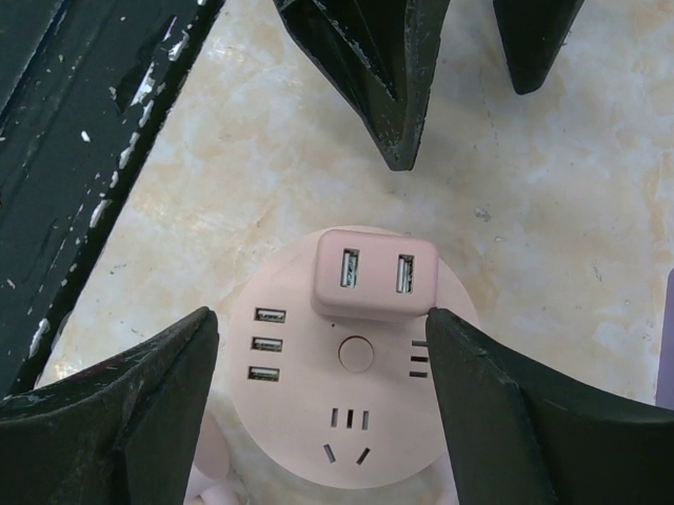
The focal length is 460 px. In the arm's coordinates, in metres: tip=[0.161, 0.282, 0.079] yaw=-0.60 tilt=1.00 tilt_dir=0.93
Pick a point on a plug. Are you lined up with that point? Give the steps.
Plug: at (374, 281)
Spot straight below the gripper: (322, 318)
Gap right in the image ≈ 0.015 m
Gap up in the image ≈ 0.012 m
Image right, in the arm's axes = (cos(yaw), sin(yaw)) = (cos(-0.60), sin(-0.60)) = (0.825, -0.565)
Image up, in the arm's axes = (-sin(yaw), cos(yaw)) = (0.565, 0.825)
Move = gap right * image right + gap up * image up = 0.015 * (0.825, -0.565) + 0.012 * (0.565, 0.825) = (0.019, 0.001) m
New position = tip + move = (0.161, 0.282) + (0.019, 0.001) = (0.180, 0.283) m
Length of the move = sqrt(0.019^2 + 0.001^2) = 0.019 m
Lined up (within 0.02 m)? 0.019 < 0.02, so yes
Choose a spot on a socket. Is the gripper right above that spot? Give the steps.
Socket: at (340, 416)
Spot straight below the gripper: (322, 318)
Gap right in the image ≈ 0.009 m
Gap up in the image ≈ -0.040 m
Image right, in the arm's axes = (cos(yaw), sin(yaw)) = (cos(-0.60), sin(-0.60)) = (0.825, -0.565)
Image up, in the arm's axes = (-sin(yaw), cos(yaw)) = (0.565, 0.825)
Move = gap right * image right + gap up * image up = 0.009 * (0.825, -0.565) + (-0.040) * (0.565, 0.825) = (-0.015, -0.038) m
New position = tip + move = (0.161, 0.282) + (-0.015, -0.038) = (0.146, 0.244) m
Length of the move = sqrt((-0.015)^2 + (-0.038)^2) = 0.041 m
Lined up (within 0.02 m)? 0.041 >= 0.02, so no
